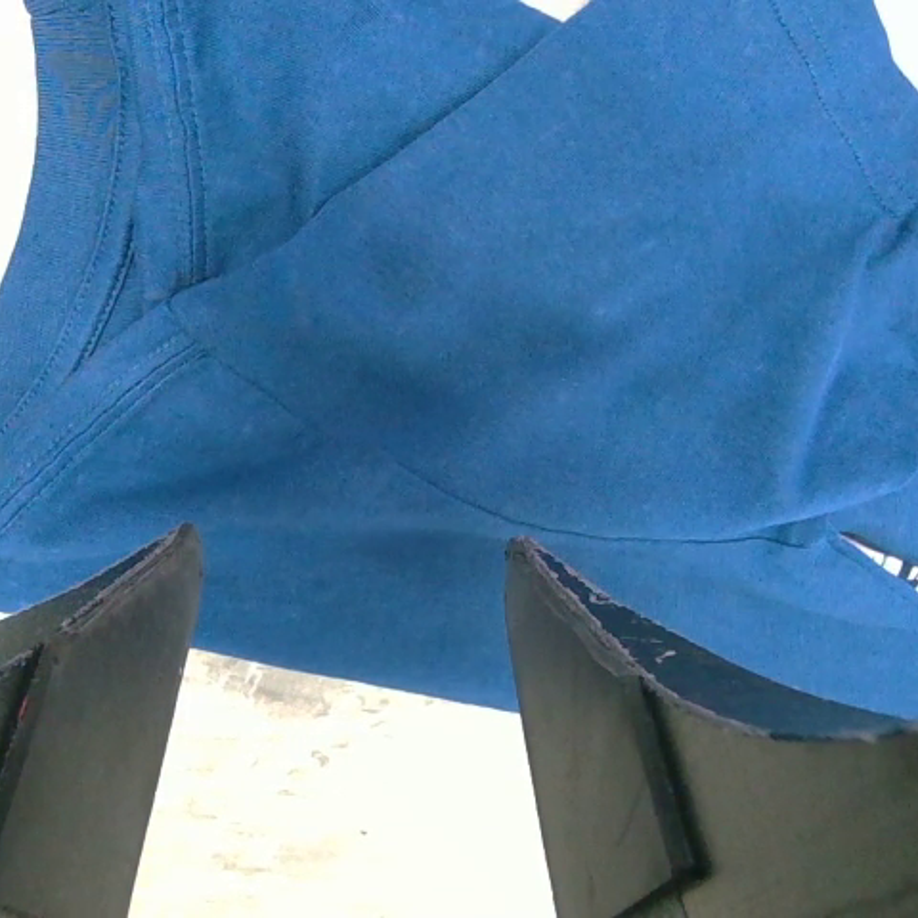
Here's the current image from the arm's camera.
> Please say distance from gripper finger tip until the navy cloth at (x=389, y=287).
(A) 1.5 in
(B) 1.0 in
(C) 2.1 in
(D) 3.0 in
D
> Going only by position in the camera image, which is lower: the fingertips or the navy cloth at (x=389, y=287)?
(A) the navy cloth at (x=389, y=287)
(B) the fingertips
B
